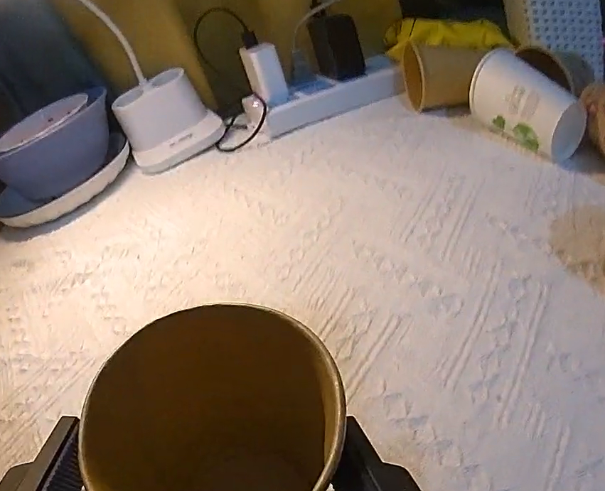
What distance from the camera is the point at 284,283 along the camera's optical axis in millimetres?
267

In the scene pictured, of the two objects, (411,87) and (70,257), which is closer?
(70,257)

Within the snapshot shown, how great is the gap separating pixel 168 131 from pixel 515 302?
0.385 m

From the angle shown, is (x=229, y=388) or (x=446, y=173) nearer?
(x=229, y=388)

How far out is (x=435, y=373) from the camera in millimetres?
197

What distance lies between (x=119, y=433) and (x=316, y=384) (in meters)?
0.058

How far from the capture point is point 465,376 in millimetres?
192

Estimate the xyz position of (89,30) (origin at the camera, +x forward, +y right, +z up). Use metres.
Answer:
(0.401, -0.217, 0.248)

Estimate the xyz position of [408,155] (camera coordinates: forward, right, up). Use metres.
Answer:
(0.351, 0.089, 0.074)

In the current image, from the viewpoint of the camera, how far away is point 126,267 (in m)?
0.313

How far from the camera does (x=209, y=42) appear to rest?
449 millimetres

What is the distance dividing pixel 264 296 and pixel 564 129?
0.837ft

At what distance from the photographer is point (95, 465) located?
0.090 m

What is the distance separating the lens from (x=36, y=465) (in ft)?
0.246

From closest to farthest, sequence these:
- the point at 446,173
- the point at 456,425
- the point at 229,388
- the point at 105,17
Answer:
the point at 229,388 < the point at 456,425 < the point at 446,173 < the point at 105,17

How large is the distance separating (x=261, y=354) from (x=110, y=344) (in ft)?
0.562

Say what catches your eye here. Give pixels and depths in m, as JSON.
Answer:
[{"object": "brown cup", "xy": [210, 433], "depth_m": 0.143}, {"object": "white cloth", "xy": [461, 298], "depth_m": 0.228}]

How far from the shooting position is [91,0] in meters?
0.370
